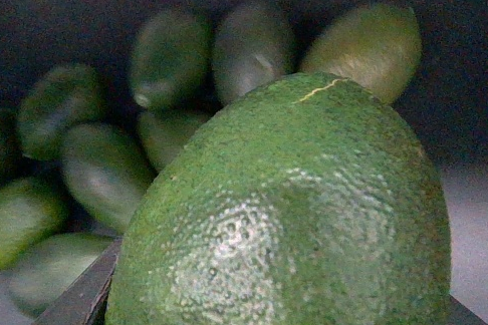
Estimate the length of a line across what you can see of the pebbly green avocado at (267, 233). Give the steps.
Actual size ≈ 5.5 cm
Opposite edges: (126, 233), (449, 233)
Size in pixels = 449 − 126 = 323 px
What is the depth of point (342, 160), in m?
0.061
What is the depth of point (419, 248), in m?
0.060
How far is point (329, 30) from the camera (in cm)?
25.8
